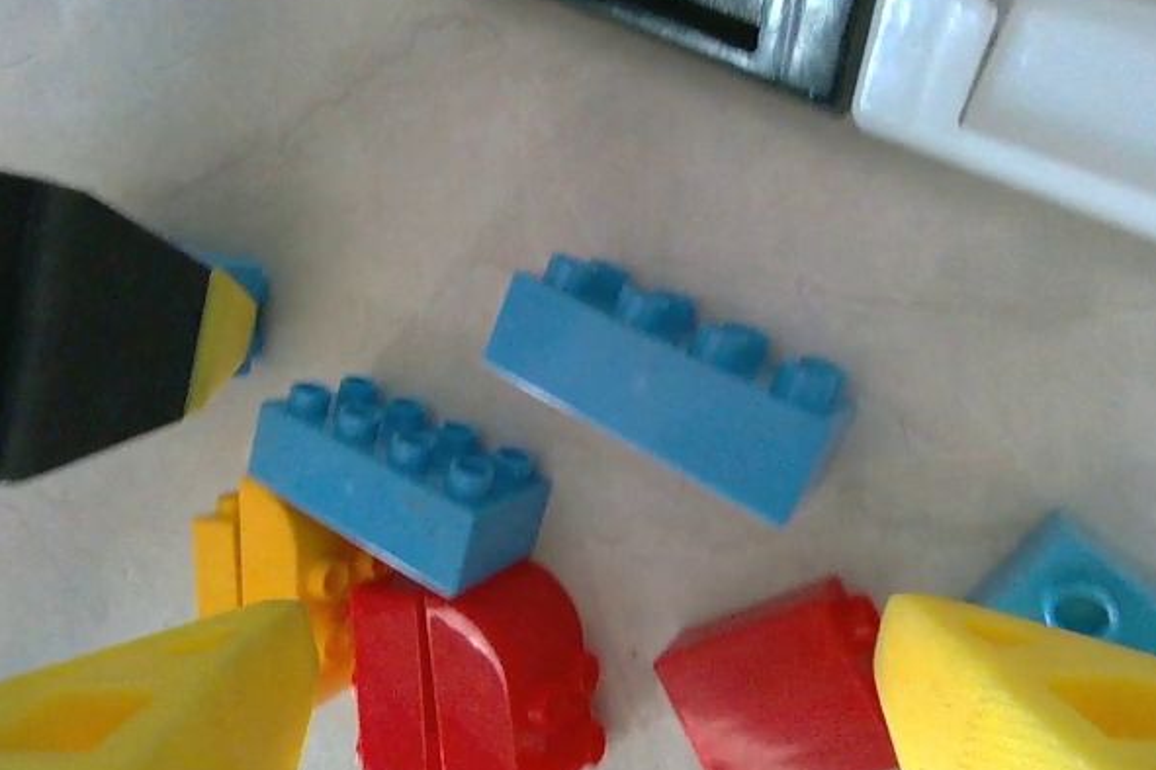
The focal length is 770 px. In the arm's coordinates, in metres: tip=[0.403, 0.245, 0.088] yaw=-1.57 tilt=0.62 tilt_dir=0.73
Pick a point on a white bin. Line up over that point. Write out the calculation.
White bin: pixel (1061, 63)
Going straight down, the gripper lands at: (745, 513)
Gap right in the picture ≈ 0.052 m
Gap up in the picture ≈ 0.071 m
Picture right, in the arm's axes = (cos(yaw), sin(yaw)) = (cos(-1.57), sin(-1.57)) = (0.001, -1.000)
Picture up, in the arm's axes = (-sin(yaw), cos(yaw)) = (1.000, 0.001)
Move = gap right × picture right + gap up × picture up = 0.052 × (0.001, -1.000) + 0.071 × (1.000, 0.001) = (0.071, -0.052) m
Target = tip + move = (0.403, 0.245) + (0.071, -0.052) = (0.474, 0.193) m
Length of the move = √(0.071² + (-0.052)²) = 0.088 m
Already lined up (within 0.02 m)? 0.088 ≥ 0.02, so no
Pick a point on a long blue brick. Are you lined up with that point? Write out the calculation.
Long blue brick: pixel (669, 389)
Going straight down, the gripper lands at: (745, 513)
Gap right in the picture ≈ -0.004 m
Gap up in the picture ≈ 0.028 m
Picture right, in the arm's axes = (cos(yaw), sin(yaw)) = (cos(-1.57), sin(-1.57)) = (0.001, -1.000)
Picture up, in the arm's axes = (-sin(yaw), cos(yaw)) = (1.000, 0.001)
Move = gap right × picture right + gap up × picture up = -0.004 × (0.001, -1.000) + 0.028 × (1.000, 0.001) = (0.028, 0.004) m
Target = tip + move = (0.403, 0.245) + (0.028, 0.004) = (0.431, 0.249) m
Length of the move = √(0.028² + 0.004²) = 0.028 m
Lined up (within 0.02 m)? 0.028 ≥ 0.02, so no
